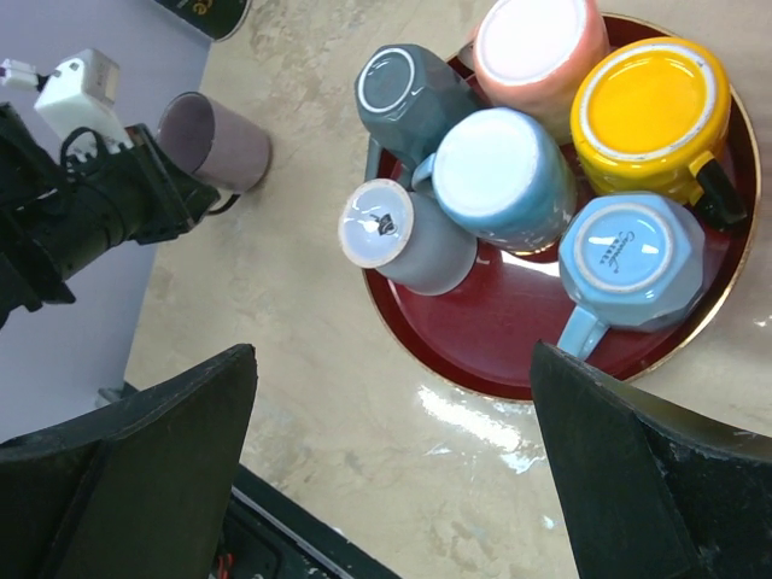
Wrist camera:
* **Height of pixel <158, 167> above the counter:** 15.0cm
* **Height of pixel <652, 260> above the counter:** 11.4cm
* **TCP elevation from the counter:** 25.1cm
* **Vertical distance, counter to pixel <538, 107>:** 7.6cm
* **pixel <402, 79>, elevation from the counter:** 11.5cm
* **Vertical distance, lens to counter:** 38.0cm
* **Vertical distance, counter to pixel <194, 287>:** 0.0cm
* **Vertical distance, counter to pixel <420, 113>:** 10.4cm
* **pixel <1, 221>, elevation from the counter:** 25.7cm
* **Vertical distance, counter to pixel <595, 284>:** 11.5cm
